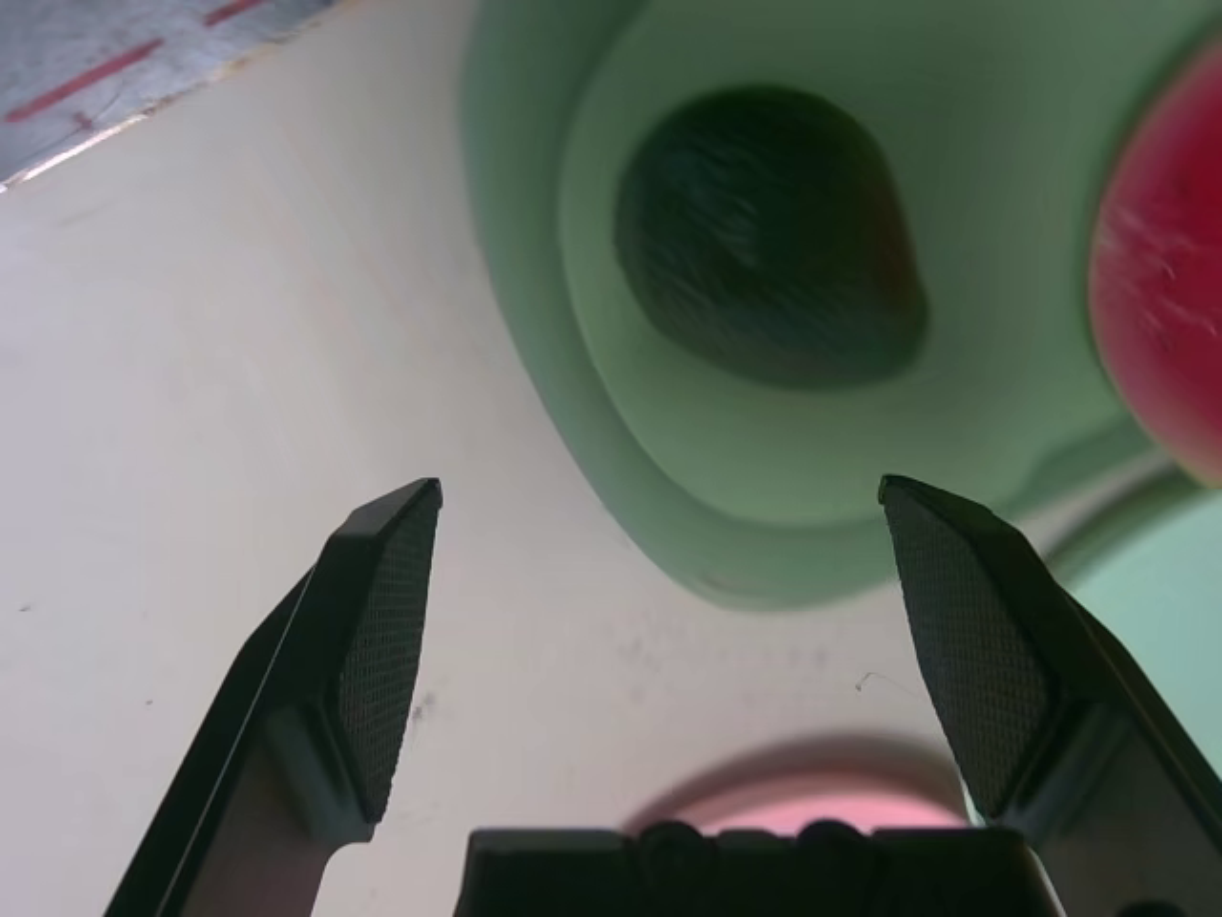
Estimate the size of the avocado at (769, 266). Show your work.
Actual size ≈ 8.2 cm
Edges: (720, 90), (803, 389)
Size in pixels = √((803 - 720)² + (389 - 90)²) = 310 px
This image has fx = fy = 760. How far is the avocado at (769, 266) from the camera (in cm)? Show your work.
Depth = focal length × actual size / size in pixels = 760 × 8.2 / 310 = 20.1 cm
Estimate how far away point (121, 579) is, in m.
0.209
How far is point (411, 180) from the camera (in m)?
0.180
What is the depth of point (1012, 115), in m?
0.192
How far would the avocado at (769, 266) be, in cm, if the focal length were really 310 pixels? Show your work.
Depth = focal length × actual size / size in pixels = 310 × 8.2 / 310 = 8.2 cm
